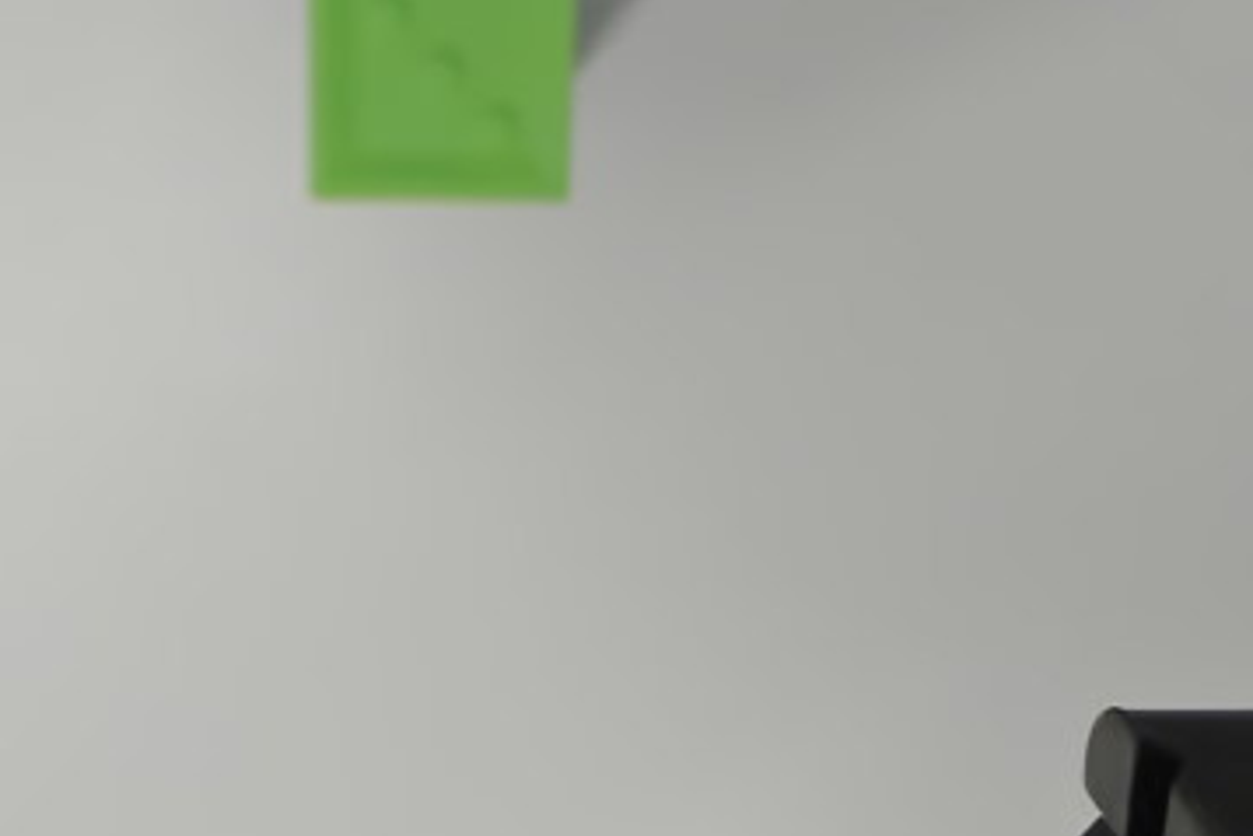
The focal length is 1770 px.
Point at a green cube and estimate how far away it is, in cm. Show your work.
Pixel: (439, 8)
Edge pixels: (313, 54), (572, 54)
Size in pixels = 572 - 313 = 259 px
Real size ≈ 5.2 cm
Distance from the camera = focal length * real size / size in pixels = 1770 * 5.2 / 259 = 35.5 cm
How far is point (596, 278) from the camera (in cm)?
48.0
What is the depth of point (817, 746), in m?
0.52
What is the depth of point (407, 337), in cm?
48.6
